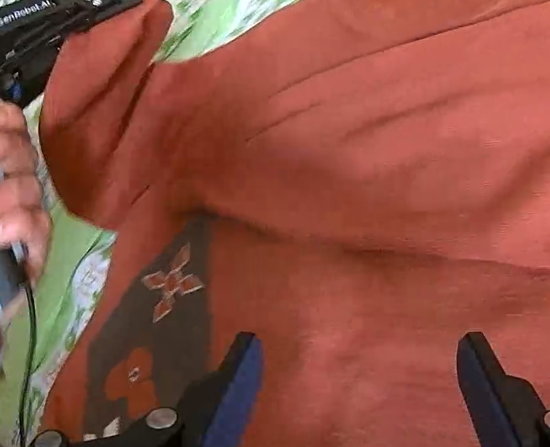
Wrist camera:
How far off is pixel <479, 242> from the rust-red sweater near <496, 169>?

Looks like 3.9 centimetres.

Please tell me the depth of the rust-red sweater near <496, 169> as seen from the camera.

Its depth is about 16.9 centimetres.

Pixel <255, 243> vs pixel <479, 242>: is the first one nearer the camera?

no

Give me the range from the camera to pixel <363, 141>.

21.0 centimetres, roughly.

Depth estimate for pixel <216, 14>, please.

Roughly 53.3 centimetres.

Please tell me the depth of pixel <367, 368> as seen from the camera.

Looks like 16.0 centimetres.

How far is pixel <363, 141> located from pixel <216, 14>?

Best guess: 43.4 centimetres.

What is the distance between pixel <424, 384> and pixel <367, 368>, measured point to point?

Close to 2.5 centimetres.

